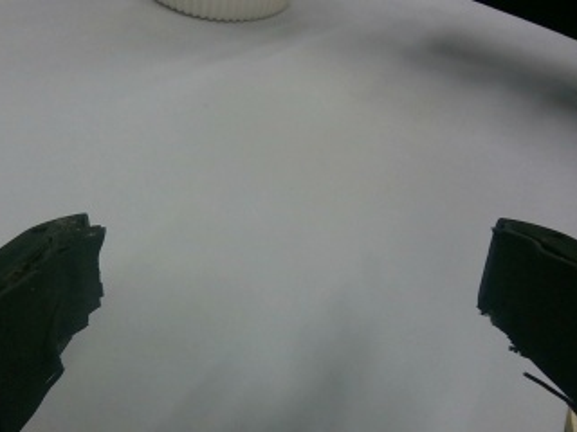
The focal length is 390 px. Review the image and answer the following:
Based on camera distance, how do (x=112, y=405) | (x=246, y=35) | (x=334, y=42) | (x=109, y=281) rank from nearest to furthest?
(x=112, y=405), (x=109, y=281), (x=246, y=35), (x=334, y=42)

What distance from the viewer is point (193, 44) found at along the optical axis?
30.2 centimetres

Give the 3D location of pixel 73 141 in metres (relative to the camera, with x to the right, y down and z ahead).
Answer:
(-0.115, -0.040, 0.198)

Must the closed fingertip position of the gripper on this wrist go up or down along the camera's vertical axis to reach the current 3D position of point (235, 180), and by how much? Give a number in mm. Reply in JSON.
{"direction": "up", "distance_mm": 26}

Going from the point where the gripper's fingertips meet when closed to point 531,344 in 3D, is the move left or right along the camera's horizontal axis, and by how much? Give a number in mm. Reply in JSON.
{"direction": "right", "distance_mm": 47}

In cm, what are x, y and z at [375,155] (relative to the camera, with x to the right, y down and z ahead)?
(5.4, -3.8, 25.2)

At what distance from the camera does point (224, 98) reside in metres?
0.258

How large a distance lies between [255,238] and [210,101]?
0.377 feet

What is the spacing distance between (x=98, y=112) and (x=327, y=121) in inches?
5.69

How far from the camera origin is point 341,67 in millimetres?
328

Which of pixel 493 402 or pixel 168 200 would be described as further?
pixel 168 200

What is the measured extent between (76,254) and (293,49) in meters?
0.301

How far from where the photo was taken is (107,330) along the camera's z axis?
137mm

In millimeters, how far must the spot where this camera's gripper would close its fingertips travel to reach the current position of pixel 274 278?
61

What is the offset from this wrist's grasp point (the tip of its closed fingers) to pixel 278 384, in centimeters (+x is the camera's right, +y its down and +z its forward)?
(-0.2, 5.3, 2.7)

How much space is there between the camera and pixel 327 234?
196 millimetres

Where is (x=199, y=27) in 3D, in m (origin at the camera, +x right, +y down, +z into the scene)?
(-0.076, -0.159, 0.323)

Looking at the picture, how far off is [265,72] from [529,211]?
197 mm

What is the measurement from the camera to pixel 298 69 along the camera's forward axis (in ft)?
1.012

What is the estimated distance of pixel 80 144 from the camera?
19.8cm

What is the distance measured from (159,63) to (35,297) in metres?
0.247

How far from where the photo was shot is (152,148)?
0.684 feet

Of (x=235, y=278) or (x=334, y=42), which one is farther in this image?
(x=334, y=42)

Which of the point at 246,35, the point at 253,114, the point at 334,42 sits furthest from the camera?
the point at 334,42

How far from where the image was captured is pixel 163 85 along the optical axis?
25.2 cm

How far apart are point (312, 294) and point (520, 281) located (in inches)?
3.91
